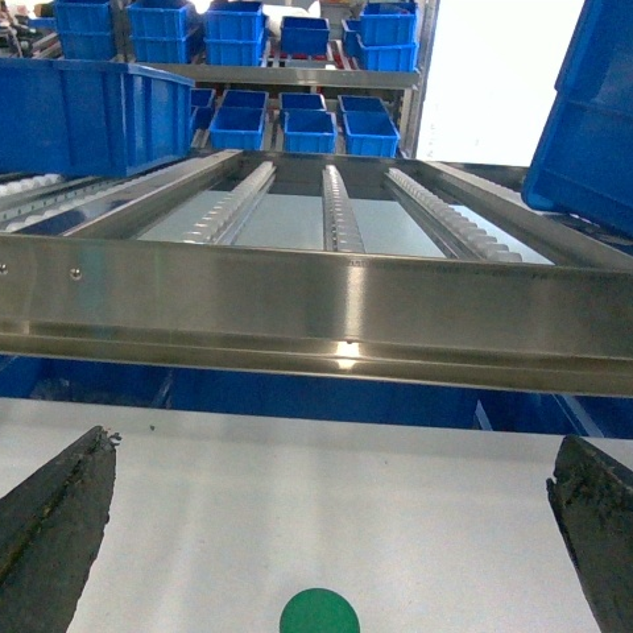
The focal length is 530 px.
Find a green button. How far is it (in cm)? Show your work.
Location: (321, 613)
Edges: (284, 610), (354, 610)
Span in pixels = 354 - 284 = 70 px
Real span: about 3.3 cm
Depth = focal length * real span / span in pixels = 530 * 3.3 / 70 = 25.0 cm
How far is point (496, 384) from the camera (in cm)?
37.8
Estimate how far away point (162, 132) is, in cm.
101.1
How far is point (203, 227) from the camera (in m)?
0.548
